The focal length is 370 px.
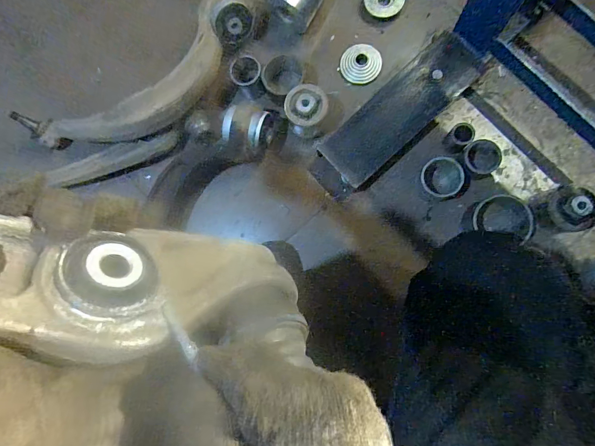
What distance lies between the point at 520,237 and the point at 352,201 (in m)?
0.28

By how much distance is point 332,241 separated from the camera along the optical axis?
66.4 cm

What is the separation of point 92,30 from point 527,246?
0.95m

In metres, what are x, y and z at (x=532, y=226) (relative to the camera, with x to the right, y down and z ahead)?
(0.376, 0.005, 0.586)

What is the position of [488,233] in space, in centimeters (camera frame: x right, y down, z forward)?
(32.5, 1.8, 62.3)

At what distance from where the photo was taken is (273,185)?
0.69 metres

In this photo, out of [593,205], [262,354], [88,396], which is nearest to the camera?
[88,396]

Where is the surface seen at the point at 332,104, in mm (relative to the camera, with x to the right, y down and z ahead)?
(64, -218, 672)

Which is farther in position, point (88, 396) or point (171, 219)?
point (171, 219)

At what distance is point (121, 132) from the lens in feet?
2.08

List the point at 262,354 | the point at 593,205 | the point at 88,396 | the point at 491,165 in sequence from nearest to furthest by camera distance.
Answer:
the point at 88,396 < the point at 262,354 < the point at 593,205 < the point at 491,165

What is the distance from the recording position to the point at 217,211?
696mm

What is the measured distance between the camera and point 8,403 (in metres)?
0.13

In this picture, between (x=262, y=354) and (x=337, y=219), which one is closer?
(x=262, y=354)

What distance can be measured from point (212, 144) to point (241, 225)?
159 millimetres

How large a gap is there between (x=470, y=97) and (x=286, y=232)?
0.42m

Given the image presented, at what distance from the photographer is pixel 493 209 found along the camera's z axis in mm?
619

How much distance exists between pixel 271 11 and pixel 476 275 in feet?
1.96

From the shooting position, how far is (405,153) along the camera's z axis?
648mm

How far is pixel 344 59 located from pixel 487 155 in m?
0.31

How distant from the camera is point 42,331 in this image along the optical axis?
0.462ft

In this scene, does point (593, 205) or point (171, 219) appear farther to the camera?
point (171, 219)

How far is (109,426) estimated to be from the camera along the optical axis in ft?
0.54
